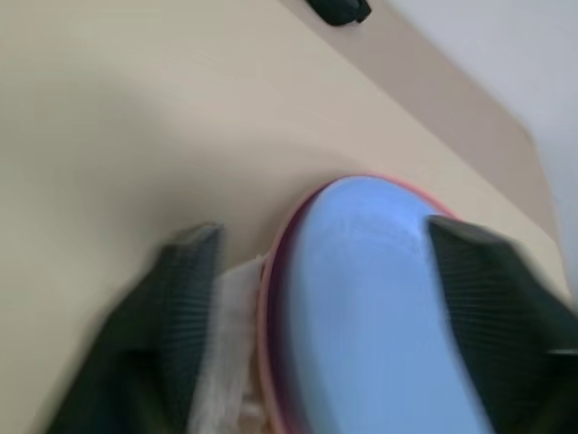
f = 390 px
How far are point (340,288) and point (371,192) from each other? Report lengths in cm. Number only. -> 7.1
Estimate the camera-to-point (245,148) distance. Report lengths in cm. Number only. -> 22.9
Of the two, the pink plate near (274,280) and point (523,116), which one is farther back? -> point (523,116)
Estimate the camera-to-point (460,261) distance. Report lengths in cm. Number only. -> 8.5
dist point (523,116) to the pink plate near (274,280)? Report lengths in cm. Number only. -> 56.4
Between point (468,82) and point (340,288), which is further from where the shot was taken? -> point (468,82)
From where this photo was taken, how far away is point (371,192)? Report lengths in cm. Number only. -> 23.8
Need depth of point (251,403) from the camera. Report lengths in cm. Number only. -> 14.1
